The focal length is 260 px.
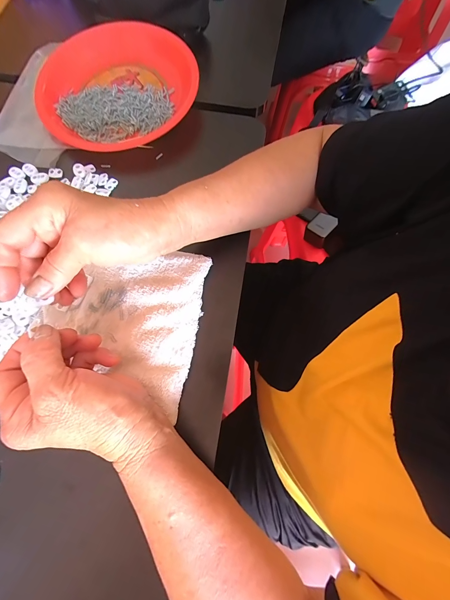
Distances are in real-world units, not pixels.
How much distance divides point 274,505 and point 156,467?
26.7 cm

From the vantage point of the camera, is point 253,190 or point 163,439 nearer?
point 163,439

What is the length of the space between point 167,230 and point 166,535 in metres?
0.225

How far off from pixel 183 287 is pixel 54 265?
0.121m

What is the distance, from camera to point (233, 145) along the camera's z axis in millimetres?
447

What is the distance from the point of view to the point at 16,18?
0.495 meters

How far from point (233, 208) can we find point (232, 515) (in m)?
0.264

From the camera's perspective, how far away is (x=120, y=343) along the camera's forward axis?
270 millimetres

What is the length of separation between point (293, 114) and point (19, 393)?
4.441ft

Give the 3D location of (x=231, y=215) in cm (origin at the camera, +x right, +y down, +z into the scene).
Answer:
(0.6, -8.5, 26.3)

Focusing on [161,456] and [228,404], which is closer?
[161,456]

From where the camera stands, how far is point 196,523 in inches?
7.42

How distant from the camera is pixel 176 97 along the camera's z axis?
1.281 ft

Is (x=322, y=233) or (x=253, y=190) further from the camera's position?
(x=322, y=233)

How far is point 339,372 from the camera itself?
23.6 cm

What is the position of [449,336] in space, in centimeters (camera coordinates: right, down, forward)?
(14.8, 2.4, 17.4)

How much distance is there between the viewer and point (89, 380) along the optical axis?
188mm

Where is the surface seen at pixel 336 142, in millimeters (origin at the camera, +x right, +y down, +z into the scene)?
(118, -166, 277)

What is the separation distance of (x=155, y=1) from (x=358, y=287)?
54.7 centimetres

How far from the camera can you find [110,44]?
0.372 metres

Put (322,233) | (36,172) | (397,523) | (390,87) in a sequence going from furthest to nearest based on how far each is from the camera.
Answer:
(390,87)
(322,233)
(36,172)
(397,523)

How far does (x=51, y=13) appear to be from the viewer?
50.4cm

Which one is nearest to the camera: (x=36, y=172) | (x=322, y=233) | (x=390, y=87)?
(x=36, y=172)
